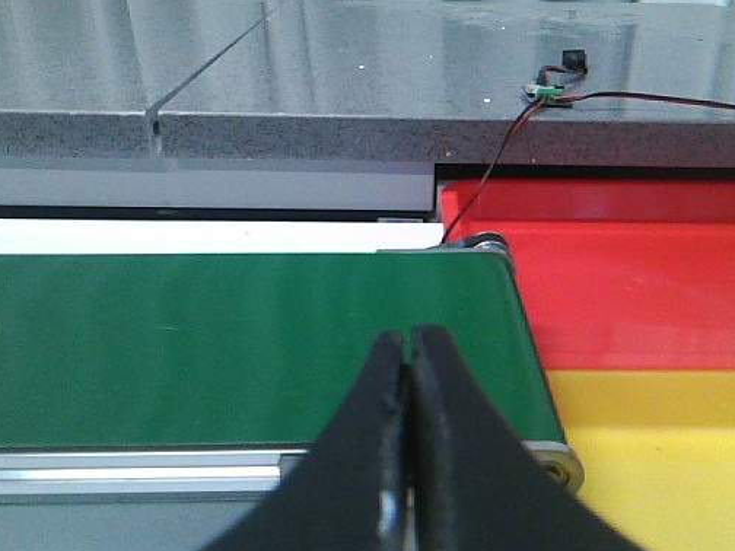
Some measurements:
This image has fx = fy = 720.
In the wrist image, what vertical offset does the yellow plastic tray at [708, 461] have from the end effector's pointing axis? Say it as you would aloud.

down: eighteen centimetres

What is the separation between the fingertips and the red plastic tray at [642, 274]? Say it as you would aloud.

forty-four centimetres

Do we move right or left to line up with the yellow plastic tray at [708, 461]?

right

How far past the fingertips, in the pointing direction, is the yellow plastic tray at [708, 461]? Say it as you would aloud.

nineteen centimetres

